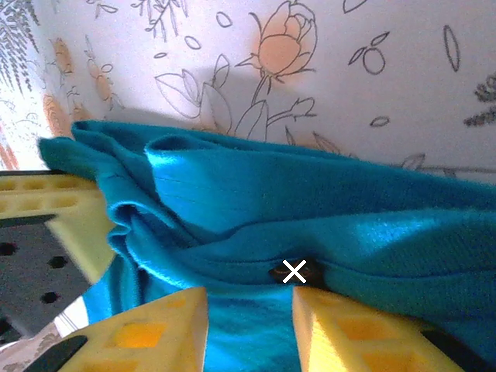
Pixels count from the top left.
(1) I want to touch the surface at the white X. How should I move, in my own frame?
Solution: right: 1.1 centimeters, up: 1.4 centimeters, back: 0.3 centimeters
